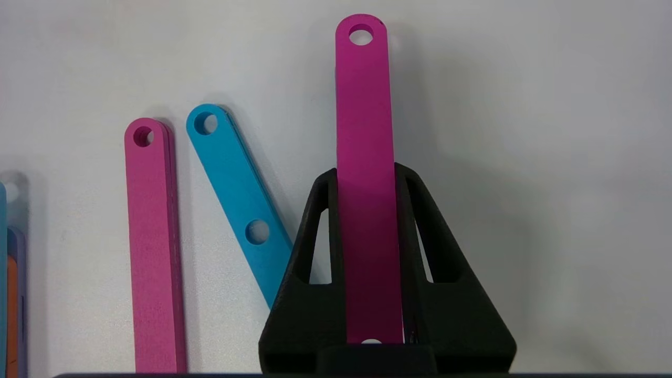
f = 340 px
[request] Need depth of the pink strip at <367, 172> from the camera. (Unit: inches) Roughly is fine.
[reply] 5 in
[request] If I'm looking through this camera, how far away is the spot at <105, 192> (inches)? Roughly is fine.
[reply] 6 in
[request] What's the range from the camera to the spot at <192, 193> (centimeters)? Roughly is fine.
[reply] 15 cm
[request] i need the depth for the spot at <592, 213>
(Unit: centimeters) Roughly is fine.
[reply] 13 cm
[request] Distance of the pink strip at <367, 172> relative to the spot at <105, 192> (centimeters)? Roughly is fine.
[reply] 12 cm
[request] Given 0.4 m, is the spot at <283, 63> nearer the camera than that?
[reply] Yes
